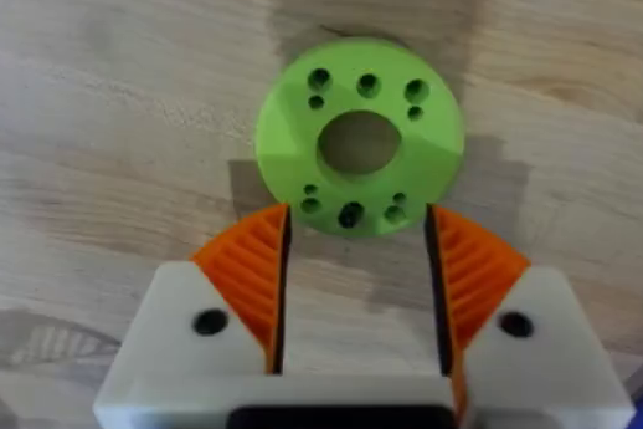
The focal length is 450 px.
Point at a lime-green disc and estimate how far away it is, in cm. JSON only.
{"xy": [359, 75], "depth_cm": 17.6}
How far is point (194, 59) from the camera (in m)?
0.190
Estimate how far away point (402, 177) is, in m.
0.200
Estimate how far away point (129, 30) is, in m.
0.183
